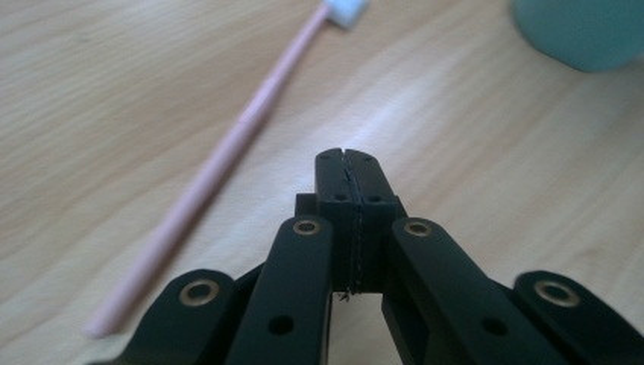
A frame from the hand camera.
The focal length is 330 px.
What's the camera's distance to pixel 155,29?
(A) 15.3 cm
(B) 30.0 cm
(A) 15.3 cm

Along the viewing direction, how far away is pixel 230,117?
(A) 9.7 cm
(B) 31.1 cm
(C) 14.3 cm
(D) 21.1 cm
(C) 14.3 cm

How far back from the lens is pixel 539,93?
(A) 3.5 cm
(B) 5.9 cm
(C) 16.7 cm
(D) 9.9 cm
(C) 16.7 cm

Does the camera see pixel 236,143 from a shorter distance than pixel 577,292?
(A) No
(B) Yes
(A) No

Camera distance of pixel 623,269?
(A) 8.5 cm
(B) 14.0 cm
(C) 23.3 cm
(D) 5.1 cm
(B) 14.0 cm

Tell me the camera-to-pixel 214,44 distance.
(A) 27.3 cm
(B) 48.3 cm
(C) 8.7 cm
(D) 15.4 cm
(D) 15.4 cm

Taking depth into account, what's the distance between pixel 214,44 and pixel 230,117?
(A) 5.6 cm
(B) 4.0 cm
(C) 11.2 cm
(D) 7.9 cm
(B) 4.0 cm

